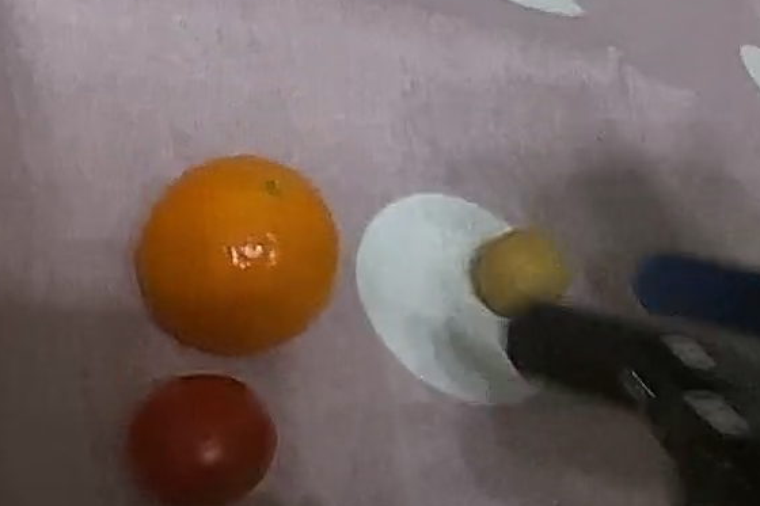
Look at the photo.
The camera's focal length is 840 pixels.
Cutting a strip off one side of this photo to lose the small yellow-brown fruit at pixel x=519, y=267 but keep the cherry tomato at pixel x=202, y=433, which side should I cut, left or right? Right
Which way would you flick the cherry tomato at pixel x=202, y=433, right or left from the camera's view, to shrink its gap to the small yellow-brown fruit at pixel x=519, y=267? Right
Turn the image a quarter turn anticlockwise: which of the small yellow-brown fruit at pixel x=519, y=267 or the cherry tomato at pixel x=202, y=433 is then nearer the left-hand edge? The small yellow-brown fruit
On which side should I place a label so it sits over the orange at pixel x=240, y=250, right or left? Left
